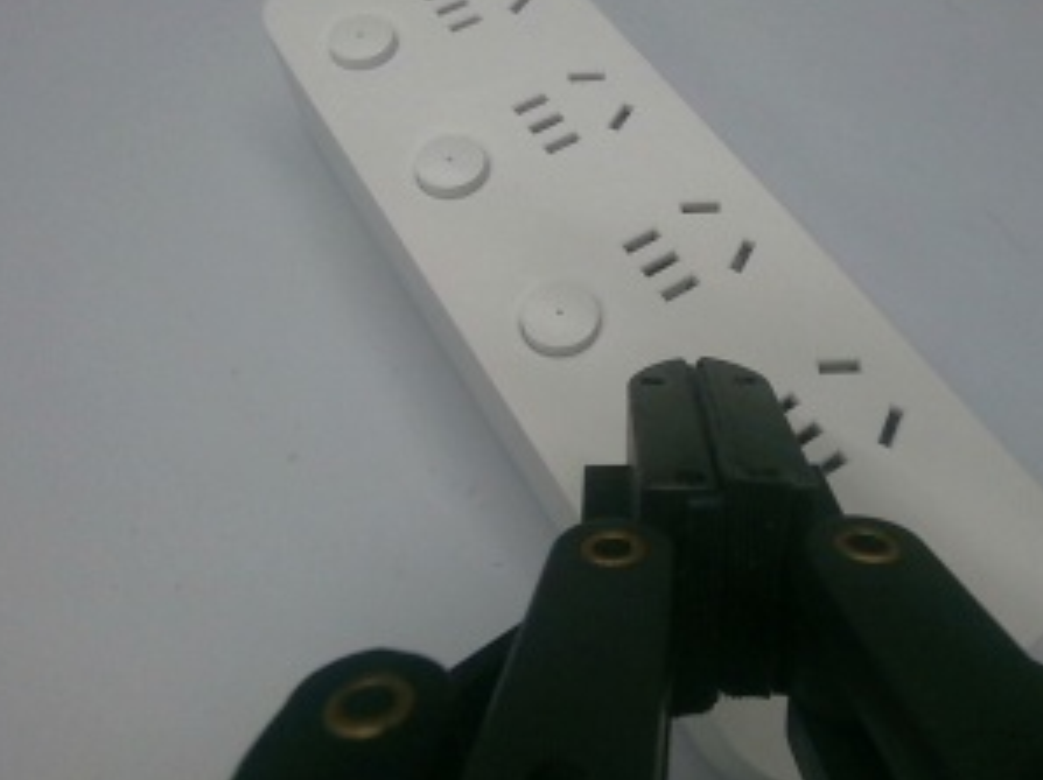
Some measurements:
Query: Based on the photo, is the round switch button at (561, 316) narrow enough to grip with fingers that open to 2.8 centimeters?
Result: yes
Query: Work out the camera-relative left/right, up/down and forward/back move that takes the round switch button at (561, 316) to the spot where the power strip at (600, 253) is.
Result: right 0.7 centimeters, up 1.2 centimeters, forward 0.7 centimeters
